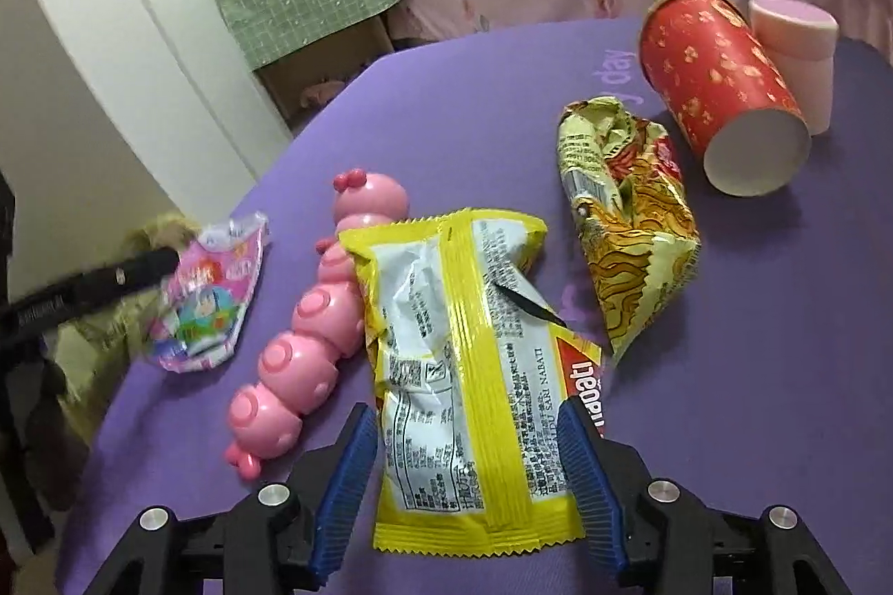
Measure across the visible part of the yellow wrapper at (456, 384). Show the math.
Physical size ≈ 6.9 cm
Endpoints: (375, 394), (598, 369)
Size in the image = √((598 - 375)² + (394 - 369)²) = 224 px
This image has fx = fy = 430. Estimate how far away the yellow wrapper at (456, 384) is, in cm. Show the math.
Depth = focal length × physical size / size in the image = 430 × 6.9 / 224 = 13.2 cm
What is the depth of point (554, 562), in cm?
10.1
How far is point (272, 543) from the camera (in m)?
0.061
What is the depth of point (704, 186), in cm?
16.2
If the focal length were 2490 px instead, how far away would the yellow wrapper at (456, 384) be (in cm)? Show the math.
Depth = focal length × physical size / size in the image = 2490 × 6.9 / 224 = 76.7 cm
